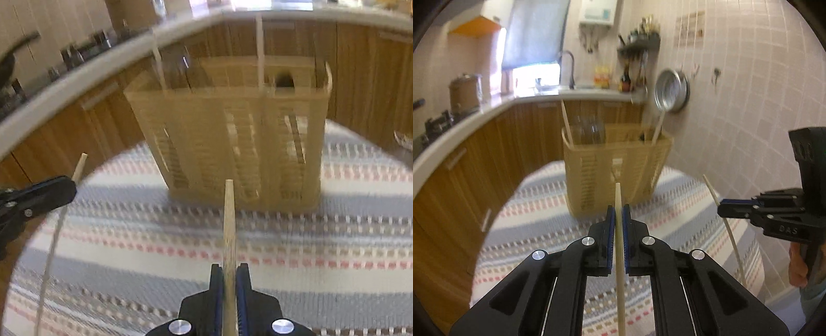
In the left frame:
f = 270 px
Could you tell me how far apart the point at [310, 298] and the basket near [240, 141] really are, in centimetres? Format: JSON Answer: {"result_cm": 15.6}
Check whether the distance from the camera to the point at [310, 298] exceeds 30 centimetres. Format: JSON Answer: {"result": false}
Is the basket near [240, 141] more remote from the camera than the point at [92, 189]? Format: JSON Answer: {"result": false}
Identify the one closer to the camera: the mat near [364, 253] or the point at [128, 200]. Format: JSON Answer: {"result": "mat near [364, 253]"}
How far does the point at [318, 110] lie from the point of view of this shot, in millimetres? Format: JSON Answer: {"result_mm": 200}
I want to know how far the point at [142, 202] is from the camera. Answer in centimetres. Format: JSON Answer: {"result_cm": 35.1}
